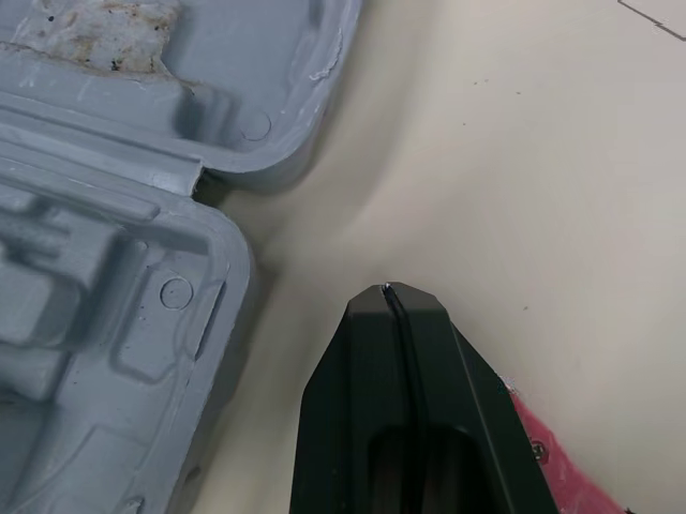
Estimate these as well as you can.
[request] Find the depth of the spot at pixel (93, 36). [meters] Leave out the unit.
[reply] 0.124
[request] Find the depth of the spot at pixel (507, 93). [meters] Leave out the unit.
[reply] 0.117
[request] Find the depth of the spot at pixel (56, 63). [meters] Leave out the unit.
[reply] 0.120
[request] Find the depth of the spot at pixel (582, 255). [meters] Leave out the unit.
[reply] 0.106
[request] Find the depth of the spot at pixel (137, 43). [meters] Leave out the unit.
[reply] 0.123
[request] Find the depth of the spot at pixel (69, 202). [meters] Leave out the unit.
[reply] 0.106
